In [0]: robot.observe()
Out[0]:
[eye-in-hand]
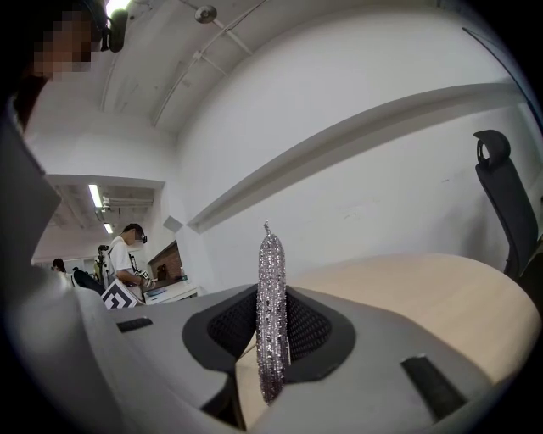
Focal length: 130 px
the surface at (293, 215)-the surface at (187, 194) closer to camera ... the surface at (293, 215)
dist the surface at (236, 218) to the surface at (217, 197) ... 25.4 cm
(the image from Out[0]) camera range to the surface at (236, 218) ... 115.6 cm
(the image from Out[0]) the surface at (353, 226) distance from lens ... 67.2 cm
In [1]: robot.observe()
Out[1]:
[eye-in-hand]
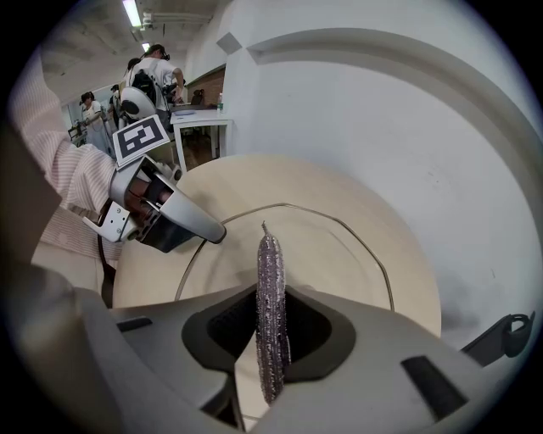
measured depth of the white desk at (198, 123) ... 91.8 cm
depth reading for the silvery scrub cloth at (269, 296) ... 8.3 cm
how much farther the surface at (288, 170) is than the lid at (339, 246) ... 20.5 cm
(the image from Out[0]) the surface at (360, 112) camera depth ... 46.4 cm
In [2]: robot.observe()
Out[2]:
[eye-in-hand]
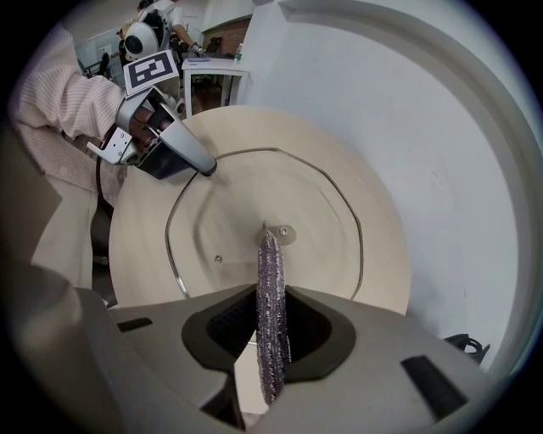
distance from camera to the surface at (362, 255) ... 29.1 cm
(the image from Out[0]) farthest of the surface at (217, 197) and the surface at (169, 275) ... the surface at (169, 275)
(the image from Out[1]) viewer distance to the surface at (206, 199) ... 29.7 cm
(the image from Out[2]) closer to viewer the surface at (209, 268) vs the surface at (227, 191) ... the surface at (209, 268)
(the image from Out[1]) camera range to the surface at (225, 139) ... 124.4 cm
